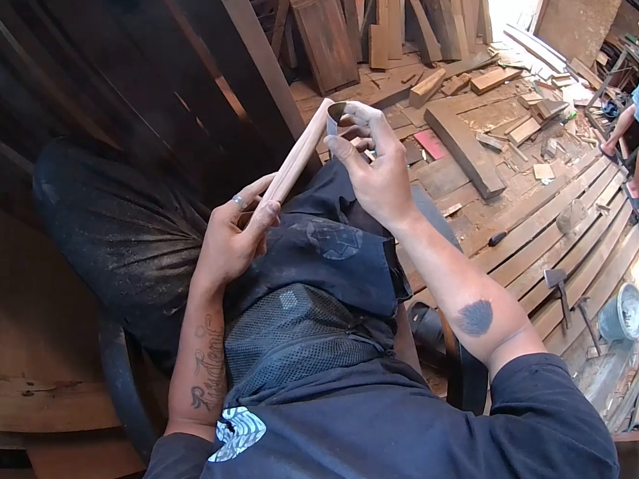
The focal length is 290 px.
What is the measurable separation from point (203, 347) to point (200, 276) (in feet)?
0.303

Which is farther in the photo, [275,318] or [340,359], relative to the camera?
[275,318]

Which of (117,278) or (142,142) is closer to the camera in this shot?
(117,278)

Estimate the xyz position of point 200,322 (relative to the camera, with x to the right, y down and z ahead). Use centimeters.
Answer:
(-14.7, 10.4, 33.3)

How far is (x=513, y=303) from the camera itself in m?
0.312

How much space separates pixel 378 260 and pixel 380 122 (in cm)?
23.5

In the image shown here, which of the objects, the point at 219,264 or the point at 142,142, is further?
the point at 142,142

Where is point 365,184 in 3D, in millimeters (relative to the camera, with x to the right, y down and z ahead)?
(51, -61, 319)

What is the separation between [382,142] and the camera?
308mm

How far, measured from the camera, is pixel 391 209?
0.327 m

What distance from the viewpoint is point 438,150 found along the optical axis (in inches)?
49.75

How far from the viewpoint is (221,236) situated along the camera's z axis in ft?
1.098

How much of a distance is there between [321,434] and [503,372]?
8.10 inches

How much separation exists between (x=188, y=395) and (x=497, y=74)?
213.5cm

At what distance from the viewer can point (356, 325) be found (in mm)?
409

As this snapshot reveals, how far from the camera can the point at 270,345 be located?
0.322m

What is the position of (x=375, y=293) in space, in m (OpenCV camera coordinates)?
(0.089, 0.087, 0.463)

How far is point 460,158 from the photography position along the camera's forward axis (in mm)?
1194

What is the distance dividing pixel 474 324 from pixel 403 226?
153 millimetres

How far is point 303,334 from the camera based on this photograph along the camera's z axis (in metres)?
0.335

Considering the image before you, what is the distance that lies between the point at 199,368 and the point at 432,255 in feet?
1.051
